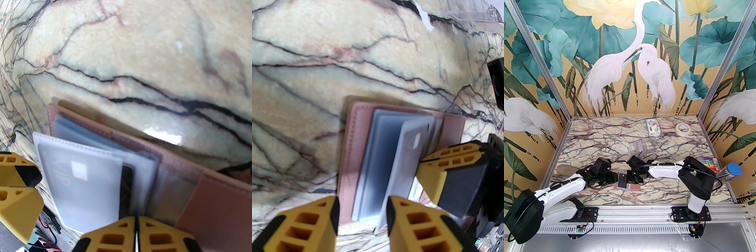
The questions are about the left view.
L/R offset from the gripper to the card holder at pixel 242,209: 3.9 centimeters right.
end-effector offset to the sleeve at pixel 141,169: 0.1 centimeters left; 3.7 centimeters up; 0.4 centimeters back.
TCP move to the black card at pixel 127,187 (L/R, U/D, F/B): 0.8 centimeters left; 2.5 centimeters up; 0.4 centimeters back.
